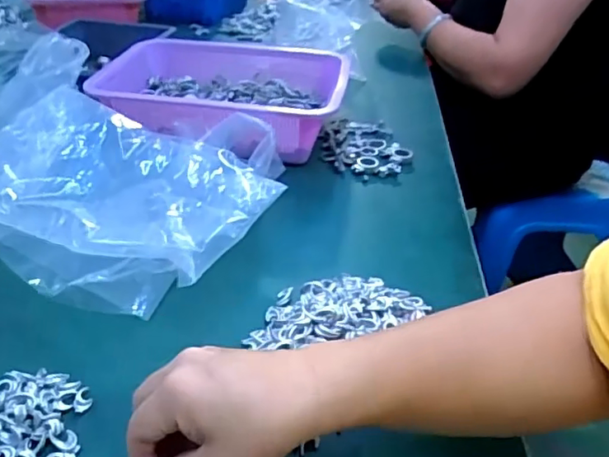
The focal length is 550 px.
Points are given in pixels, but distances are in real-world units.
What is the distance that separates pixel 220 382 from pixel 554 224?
1.041 metres

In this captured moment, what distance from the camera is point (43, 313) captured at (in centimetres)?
43.5

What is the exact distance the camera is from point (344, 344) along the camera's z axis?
0.327 meters

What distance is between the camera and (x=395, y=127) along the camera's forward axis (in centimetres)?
75.6

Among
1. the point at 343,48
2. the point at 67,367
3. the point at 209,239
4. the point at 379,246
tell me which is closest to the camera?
the point at 67,367

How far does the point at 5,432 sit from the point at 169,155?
0.318m

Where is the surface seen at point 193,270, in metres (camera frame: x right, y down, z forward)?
(-0.087, 0.033, 0.422)

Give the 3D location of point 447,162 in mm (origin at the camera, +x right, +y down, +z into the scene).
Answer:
(171, -78, 683)

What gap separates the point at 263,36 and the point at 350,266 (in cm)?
71.5

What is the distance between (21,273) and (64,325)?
0.298 ft

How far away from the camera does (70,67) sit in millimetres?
630

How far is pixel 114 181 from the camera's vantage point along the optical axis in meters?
0.532

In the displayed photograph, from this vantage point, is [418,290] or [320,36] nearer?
[418,290]

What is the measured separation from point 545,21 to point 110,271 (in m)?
0.765

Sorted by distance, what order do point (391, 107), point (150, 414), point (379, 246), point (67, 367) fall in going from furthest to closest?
point (391, 107)
point (379, 246)
point (67, 367)
point (150, 414)

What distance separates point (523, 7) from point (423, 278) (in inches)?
22.64

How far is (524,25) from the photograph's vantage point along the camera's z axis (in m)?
0.887

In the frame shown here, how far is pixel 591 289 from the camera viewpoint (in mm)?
313

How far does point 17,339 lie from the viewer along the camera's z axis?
0.406 m

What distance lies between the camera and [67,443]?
335 mm

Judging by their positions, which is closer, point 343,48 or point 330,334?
point 330,334

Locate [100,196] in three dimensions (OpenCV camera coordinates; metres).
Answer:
(-0.196, -0.030, 0.513)

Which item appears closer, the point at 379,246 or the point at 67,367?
the point at 67,367
